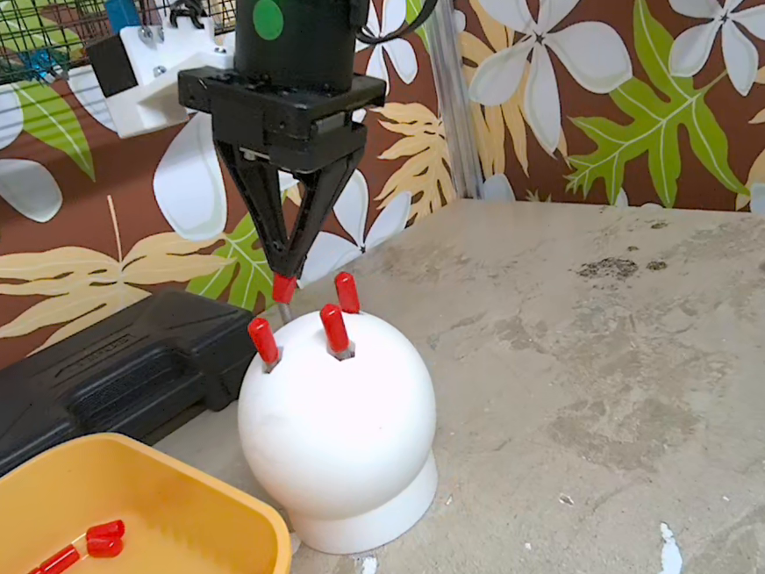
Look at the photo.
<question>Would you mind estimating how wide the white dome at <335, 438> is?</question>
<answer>~0.112 m</answer>
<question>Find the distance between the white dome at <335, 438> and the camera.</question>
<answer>~0.303 m</answer>
